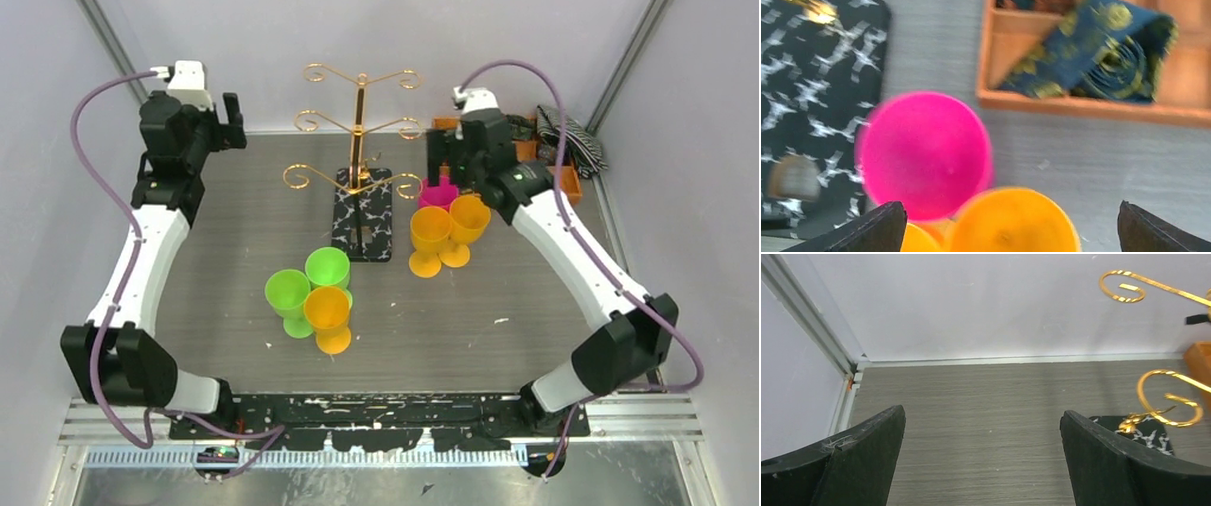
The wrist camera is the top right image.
Input: How far ahead, along the approach direction, is the tray at x=1143, y=111 from the gripper fingers?
Output: Only counting the approach direction, the tray at x=1143, y=111 is forward of the fingertip plane by 18.7 centimetres.
Input: how far is the tray at x=1143, y=111 off the gripper centerline, left or right?
Output: The sideways correction needed to align the end effector with the tray at x=1143, y=111 is 12.6 centimetres to the right.
